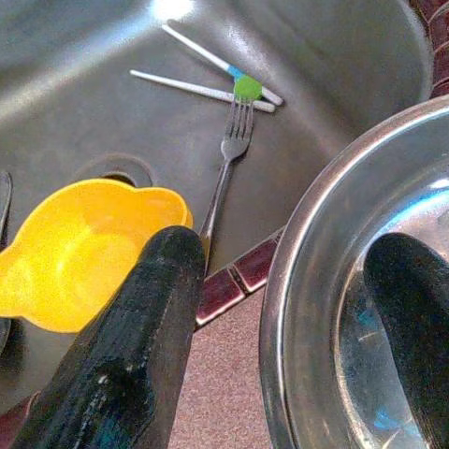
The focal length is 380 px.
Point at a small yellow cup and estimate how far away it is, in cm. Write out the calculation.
Location: (78, 253)
Opposite edges: (6, 317), (143, 188)
Apparent size = √((143 - 6)² + (317 - 188)²) = 188 px
Actual size ≈ 12.1 cm
Distance from the camera = focal length × actual size / apparent size = 380 × 12.1 / 188 = 24.5 cm
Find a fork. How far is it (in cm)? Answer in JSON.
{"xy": [227, 159], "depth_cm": 32.9}
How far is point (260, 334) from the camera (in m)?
0.103
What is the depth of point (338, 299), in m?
0.125
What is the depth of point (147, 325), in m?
0.066
